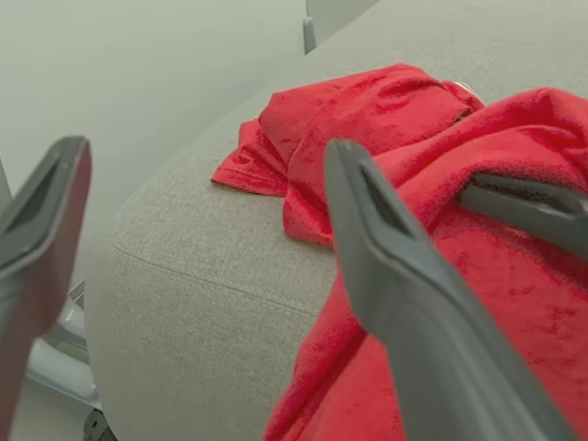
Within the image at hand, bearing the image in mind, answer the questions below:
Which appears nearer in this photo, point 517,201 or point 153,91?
point 517,201

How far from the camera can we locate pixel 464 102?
1.368ft

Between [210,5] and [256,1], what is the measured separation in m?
0.172

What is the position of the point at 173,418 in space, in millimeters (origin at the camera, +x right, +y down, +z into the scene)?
(-99, 161, 499)

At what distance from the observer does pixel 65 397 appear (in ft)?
2.457

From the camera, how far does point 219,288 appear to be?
17.53 inches

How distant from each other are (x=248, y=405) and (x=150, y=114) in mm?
577

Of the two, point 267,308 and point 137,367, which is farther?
point 137,367

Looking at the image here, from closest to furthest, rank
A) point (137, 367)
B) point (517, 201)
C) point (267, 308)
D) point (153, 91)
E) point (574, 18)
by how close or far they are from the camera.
point (517, 201) < point (267, 308) < point (137, 367) < point (574, 18) < point (153, 91)

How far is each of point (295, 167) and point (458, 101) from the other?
4.70 inches

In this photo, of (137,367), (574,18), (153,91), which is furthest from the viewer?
(153,91)

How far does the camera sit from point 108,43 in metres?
0.780

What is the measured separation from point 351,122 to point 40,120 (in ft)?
1.546

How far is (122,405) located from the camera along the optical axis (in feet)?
1.782

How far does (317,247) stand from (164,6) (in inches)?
23.40

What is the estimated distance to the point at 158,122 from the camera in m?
0.923

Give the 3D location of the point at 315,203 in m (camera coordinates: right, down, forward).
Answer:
(0.015, -0.013, 0.438)

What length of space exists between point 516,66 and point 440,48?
0.102 m

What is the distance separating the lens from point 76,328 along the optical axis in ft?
2.467

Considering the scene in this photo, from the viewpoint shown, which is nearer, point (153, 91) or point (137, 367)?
point (137, 367)

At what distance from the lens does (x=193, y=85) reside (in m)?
0.990

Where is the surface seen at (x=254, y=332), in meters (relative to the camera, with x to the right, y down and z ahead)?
(-0.028, 0.077, 0.429)

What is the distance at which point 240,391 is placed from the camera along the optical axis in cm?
44.1
